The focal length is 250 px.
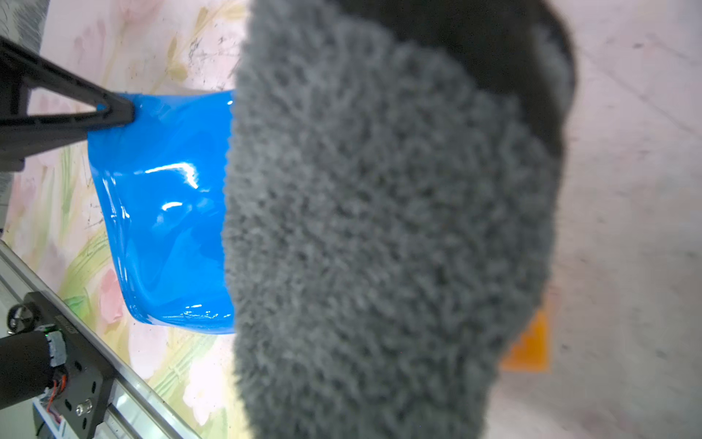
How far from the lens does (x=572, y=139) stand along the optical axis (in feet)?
0.40

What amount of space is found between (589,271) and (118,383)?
1.284 ft

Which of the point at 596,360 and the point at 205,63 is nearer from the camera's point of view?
the point at 596,360

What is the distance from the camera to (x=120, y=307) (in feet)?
0.83

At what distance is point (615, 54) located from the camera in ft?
0.39

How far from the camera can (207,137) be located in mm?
157

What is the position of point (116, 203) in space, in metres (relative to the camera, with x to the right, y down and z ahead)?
(-0.159, -0.008, 0.169)

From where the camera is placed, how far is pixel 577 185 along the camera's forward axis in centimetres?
12.1

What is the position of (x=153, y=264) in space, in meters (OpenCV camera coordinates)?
(-0.132, 0.031, 0.168)

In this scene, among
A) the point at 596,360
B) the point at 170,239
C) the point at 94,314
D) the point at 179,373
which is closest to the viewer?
the point at 596,360

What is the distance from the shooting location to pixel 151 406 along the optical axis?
0.740 ft

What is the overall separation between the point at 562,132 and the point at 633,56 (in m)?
0.04

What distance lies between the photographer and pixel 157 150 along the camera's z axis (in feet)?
0.54

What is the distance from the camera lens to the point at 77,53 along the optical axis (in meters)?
0.33

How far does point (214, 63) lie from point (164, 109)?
8.2 cm

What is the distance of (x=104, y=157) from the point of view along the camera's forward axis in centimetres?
16.9

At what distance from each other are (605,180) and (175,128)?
0.24 m

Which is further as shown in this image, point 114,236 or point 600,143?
point 114,236

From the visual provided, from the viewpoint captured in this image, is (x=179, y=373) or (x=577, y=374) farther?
(x=179, y=373)

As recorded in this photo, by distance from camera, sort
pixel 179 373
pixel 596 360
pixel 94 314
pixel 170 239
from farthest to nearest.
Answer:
pixel 94 314
pixel 179 373
pixel 170 239
pixel 596 360

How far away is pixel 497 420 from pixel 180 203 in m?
0.22

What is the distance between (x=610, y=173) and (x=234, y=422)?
0.916 ft

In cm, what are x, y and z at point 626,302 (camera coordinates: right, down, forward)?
(12.7, 3.7, 11.1)
